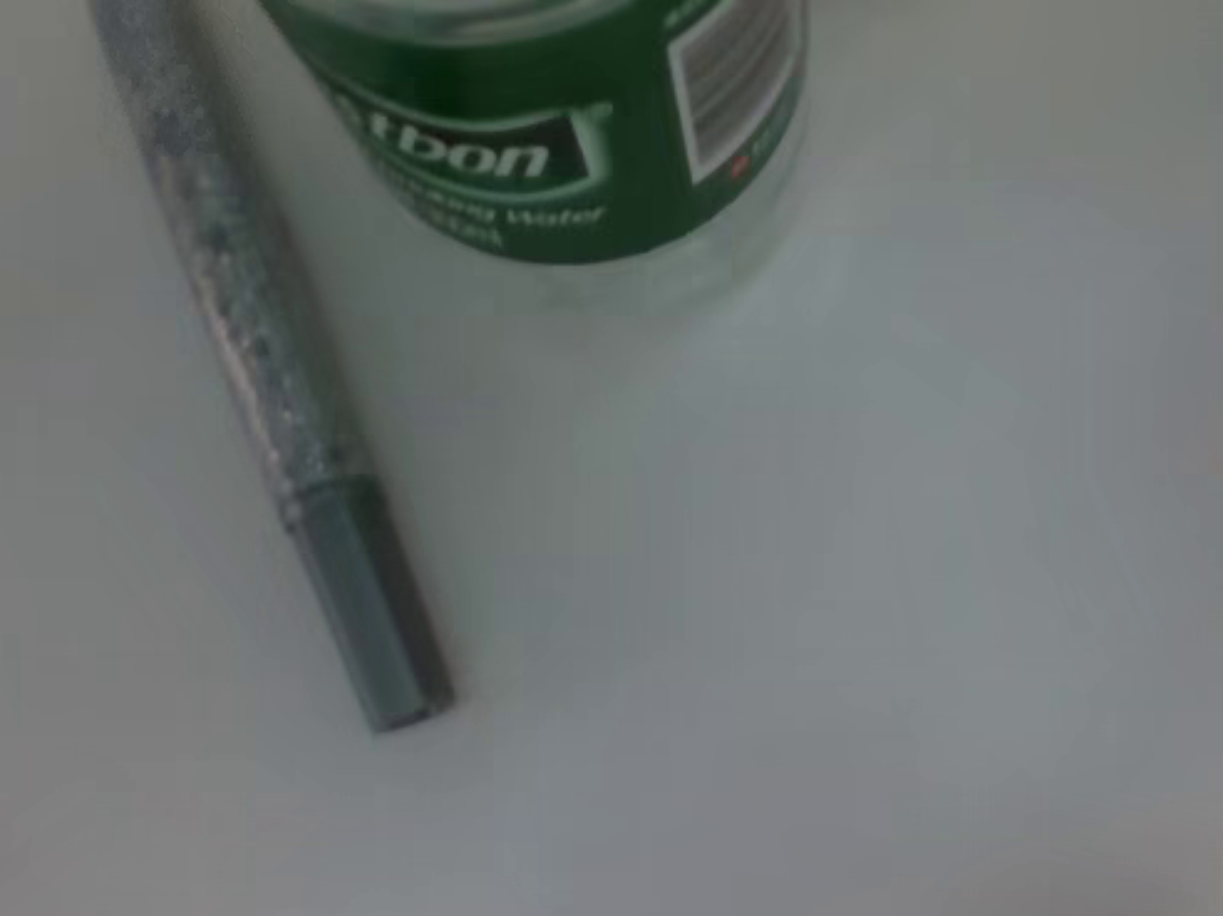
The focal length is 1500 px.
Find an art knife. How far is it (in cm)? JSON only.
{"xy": [274, 368], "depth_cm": 19.7}
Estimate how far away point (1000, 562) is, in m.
0.200
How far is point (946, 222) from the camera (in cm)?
20.6
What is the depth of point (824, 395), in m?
0.203
